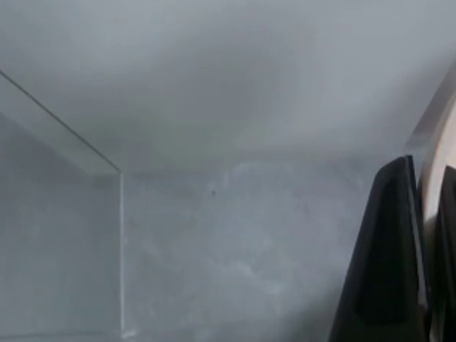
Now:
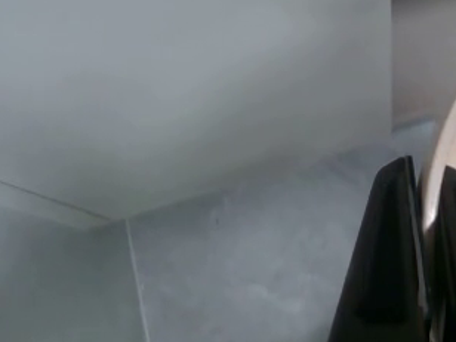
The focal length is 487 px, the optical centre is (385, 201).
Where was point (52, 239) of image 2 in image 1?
[64, 178]
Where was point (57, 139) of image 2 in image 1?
[125, 88]
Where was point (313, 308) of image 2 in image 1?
[291, 293]
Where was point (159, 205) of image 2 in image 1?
[169, 166]
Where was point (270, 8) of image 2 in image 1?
[370, 23]
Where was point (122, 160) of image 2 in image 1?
[166, 119]
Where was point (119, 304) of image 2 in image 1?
[104, 255]
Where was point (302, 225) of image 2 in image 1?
[295, 213]
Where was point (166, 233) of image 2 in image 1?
[160, 194]
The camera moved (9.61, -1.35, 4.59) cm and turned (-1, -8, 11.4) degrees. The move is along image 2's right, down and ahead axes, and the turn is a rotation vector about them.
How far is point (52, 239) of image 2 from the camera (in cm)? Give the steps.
Same point in image 1: (64, 178)
Lens distortion: small
Corrected for the turn = (64, 178) rotated by (1, 8, -11.4) degrees = (154, 224)
Disparity in x = 154 - 52 = 102 px
Pixels from centre = 154 - 385 = -231 px
Depth = (focal length · move right - pixels from centre · move ahead) / disparity = (487 · 9.61 - (-231) · 4.59) / 102 = (4680.07 - (-1060.29)) / 102 = 5740.36 / 102 = 56.3 cm
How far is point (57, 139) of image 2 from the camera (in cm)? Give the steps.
Same point in image 1: (125, 88)
Lens distortion: small
Corrected for the turn = (125, 88) rotated by (1, 8, -11.4) degrees = (189, 131)
Disparity in x = 189 - 57 = 132 px
Pixels from centre = 189 - 385 = -196 px
Depth = (focal length · move right - pixels from centre · move ahead) / disparity = (487 · 9.61 - (-196) · 4.59) / 132 = (4680.07 - (-899.64)) / 132 = 5579.71 / 132 = 42.3 cm
